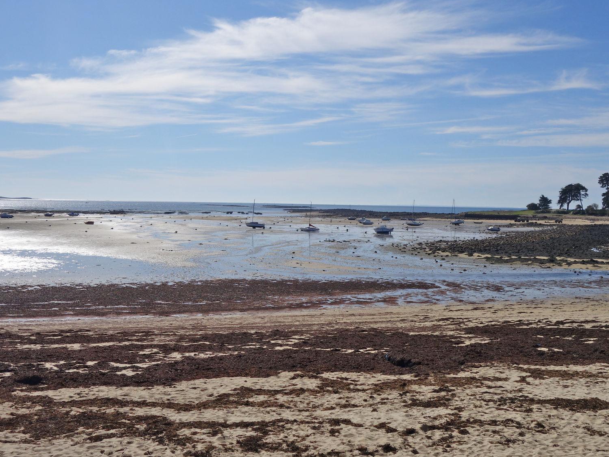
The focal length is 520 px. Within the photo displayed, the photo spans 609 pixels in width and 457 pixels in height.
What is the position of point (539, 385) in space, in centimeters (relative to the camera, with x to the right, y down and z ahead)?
(580, 389, 1283)

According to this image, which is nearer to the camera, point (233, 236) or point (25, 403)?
point (25, 403)

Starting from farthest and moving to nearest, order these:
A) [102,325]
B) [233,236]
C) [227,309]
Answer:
[233,236]
[227,309]
[102,325]

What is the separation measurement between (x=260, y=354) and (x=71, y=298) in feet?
54.6

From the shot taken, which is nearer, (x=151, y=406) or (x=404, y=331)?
(x=151, y=406)

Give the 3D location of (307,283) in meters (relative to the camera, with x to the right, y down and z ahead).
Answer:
(0.26, 3.71, 35.66)

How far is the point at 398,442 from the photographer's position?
32.0 feet

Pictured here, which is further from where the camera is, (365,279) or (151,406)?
(365,279)

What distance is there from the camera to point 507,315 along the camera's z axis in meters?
23.9

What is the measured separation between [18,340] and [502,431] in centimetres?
1609

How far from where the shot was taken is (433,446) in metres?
9.51

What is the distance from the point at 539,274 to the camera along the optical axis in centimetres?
4018

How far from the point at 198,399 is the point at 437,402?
5439 mm

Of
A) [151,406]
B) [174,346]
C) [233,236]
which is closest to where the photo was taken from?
[151,406]

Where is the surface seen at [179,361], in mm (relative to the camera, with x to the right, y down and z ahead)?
(-3624, 3880, 15658)

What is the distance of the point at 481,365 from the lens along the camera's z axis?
48.9ft

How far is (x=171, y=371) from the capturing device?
14.6 m

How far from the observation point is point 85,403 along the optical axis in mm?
12016

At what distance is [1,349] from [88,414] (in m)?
7.73

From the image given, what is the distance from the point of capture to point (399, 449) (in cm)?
945

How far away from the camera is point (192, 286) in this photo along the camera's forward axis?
1325 inches

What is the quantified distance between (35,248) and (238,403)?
163 feet

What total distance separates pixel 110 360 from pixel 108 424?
5459mm
